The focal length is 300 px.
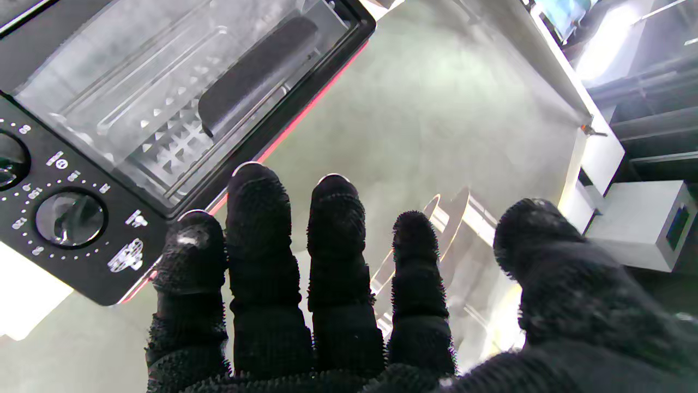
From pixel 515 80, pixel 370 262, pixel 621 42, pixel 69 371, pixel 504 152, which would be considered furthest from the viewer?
pixel 621 42

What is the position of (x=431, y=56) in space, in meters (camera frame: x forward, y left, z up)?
(0.931, -0.278, 0.449)

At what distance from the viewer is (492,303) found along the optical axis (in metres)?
0.828

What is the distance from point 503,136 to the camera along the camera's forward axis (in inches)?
39.80

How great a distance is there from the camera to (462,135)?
36.39 inches

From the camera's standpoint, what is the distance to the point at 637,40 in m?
2.521

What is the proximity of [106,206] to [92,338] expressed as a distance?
1.416 feet

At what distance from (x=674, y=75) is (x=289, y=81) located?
3466 millimetres

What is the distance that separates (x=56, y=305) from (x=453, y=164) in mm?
933

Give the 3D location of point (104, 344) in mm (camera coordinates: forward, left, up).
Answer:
(481, 388, -236)

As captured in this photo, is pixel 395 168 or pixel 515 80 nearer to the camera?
pixel 395 168

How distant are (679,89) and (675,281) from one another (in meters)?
1.490

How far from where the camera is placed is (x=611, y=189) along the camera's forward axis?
87.13 inches

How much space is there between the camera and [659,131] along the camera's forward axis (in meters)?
2.095

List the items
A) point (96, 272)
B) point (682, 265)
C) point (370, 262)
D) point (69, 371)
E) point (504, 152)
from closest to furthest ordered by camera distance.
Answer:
point (96, 272), point (69, 371), point (370, 262), point (504, 152), point (682, 265)

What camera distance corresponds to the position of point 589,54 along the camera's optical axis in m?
2.328

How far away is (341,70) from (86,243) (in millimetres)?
242

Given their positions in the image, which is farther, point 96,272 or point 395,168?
point 395,168

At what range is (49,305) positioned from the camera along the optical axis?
1.539ft

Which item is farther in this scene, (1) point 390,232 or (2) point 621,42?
(2) point 621,42

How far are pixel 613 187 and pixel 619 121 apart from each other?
23.29 inches

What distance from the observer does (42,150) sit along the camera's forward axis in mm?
187

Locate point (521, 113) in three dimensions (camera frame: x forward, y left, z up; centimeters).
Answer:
(108.8, -65.8, 31.7)
